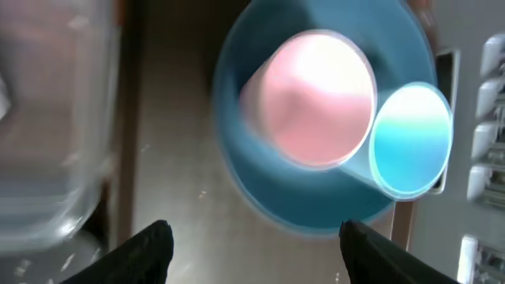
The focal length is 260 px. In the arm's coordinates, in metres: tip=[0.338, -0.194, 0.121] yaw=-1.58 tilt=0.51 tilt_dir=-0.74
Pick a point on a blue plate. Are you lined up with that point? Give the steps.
Blue plate: at (309, 199)
Where the gripper would land: (199, 170)
Gap right in the image ≈ 0.096 m
Gap up in the image ≈ -0.029 m
Image right, in the arm's axes = (cos(yaw), sin(yaw)) = (cos(-1.58), sin(-1.58)) = (-0.009, -1.000)
Image up, in the arm's axes = (-sin(yaw), cos(yaw)) = (1.000, -0.009)
Move = gap right × image right + gap up × image up = 0.096 × (-0.009, -1.000) + (-0.029) × (1.000, -0.009) = (-0.030, -0.096) m
Target = tip + move = (0.338, -0.194) + (-0.030, -0.096) = (0.308, -0.290) m
Length of the move = √((-0.030)² + (-0.096)²) = 0.101 m
Lined up (within 0.02 m)? 0.101 ≥ 0.02, so no
